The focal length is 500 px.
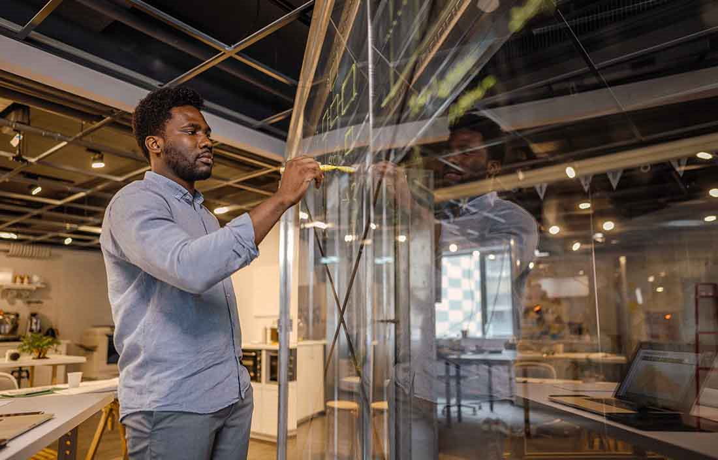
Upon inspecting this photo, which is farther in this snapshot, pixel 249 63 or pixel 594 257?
pixel 594 257

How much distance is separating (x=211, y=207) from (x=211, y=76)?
152 inches

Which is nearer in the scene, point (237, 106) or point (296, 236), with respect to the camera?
point (296, 236)

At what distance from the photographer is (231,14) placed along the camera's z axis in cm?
346

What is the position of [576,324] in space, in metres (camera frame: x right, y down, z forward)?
(3.76, 1.63, 8.59)

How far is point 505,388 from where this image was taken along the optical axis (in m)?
4.45

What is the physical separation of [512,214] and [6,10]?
140 inches

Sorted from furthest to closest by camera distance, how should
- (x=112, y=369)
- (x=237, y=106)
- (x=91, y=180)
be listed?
(x=112, y=369) > (x=91, y=180) > (x=237, y=106)

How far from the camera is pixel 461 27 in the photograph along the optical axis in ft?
6.76

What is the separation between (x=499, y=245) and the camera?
6336 millimetres

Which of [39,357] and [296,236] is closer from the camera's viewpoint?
[296,236]

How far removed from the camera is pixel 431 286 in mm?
2578

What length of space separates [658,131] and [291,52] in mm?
4364

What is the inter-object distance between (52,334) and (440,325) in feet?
28.1

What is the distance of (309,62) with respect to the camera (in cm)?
194

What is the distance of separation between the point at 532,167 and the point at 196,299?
709 cm

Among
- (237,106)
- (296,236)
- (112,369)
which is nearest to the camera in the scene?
(296,236)

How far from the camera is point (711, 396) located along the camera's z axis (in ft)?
3.67

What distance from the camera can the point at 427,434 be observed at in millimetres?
2467

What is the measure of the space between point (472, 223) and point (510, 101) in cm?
142

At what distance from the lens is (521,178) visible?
24.9ft

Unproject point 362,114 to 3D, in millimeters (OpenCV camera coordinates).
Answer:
(9, -291, 1259)

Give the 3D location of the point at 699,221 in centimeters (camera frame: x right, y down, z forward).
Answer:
(500, -12, 731)
